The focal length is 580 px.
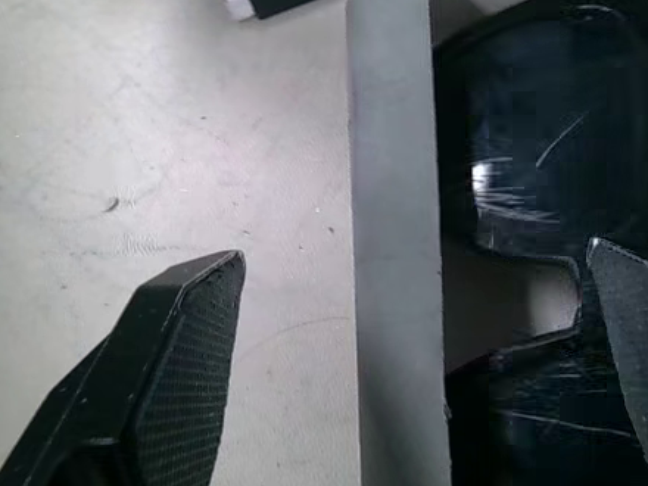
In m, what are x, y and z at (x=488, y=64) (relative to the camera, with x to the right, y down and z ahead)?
(0.036, -0.039, 0.124)

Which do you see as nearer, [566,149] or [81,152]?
[566,149]

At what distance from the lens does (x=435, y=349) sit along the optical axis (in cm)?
9.8

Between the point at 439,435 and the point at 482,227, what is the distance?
44 mm

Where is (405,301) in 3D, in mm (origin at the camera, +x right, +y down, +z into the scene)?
(14, 10, 102)

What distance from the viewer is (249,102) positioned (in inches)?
6.38

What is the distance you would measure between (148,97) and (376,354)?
110 millimetres

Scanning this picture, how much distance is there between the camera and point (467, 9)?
0.432ft

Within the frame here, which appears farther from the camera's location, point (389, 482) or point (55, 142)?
point (55, 142)

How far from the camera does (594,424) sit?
0.307 ft

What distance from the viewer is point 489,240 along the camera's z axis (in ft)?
0.385

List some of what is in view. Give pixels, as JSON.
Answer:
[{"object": "black-framed glasses", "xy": [563, 161]}]

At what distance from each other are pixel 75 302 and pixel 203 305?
87mm

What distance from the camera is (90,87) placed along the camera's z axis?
6.94 inches

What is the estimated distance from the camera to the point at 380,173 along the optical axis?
0.111m

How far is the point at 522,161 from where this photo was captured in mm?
117

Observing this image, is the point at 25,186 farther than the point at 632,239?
Yes

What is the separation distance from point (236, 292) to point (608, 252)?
0.209 ft
